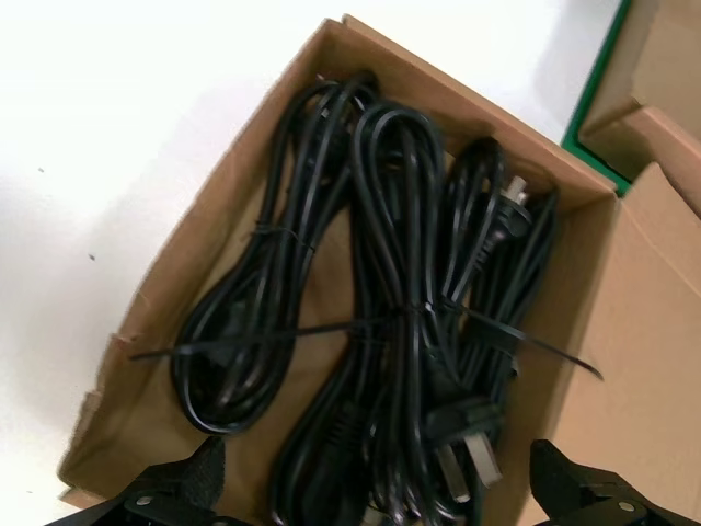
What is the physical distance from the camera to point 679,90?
337 millimetres

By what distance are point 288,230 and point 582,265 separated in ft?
0.540

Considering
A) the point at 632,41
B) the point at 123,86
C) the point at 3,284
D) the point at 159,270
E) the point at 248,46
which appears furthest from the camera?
the point at 632,41

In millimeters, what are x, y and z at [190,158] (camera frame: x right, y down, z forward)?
(-90, -59, 235)

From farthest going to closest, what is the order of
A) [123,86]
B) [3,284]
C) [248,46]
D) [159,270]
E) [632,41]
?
[632,41]
[248,46]
[123,86]
[3,284]
[159,270]

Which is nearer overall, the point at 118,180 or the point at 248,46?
the point at 118,180

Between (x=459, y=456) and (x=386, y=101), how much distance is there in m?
0.180

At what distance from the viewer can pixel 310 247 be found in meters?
0.219

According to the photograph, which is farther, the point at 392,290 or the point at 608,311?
the point at 608,311

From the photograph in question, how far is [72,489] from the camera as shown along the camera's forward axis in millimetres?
177

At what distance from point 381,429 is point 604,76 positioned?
29.7cm

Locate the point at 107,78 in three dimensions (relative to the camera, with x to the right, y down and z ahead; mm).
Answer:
(-132, -101, 230)

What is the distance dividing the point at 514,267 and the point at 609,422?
0.098 meters

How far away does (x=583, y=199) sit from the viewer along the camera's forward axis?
0.831ft

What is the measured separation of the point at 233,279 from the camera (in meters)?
0.210

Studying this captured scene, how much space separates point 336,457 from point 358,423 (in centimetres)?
1.9

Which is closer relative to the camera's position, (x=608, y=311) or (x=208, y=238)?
(x=208, y=238)

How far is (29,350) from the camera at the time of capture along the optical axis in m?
0.204

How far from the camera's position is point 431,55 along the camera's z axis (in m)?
0.286

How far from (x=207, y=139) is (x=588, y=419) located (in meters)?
0.255

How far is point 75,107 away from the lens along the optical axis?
0.223m

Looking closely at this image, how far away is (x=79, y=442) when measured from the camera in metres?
0.177

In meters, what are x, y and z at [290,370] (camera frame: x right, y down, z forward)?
(-0.034, 0.057, 0.234)
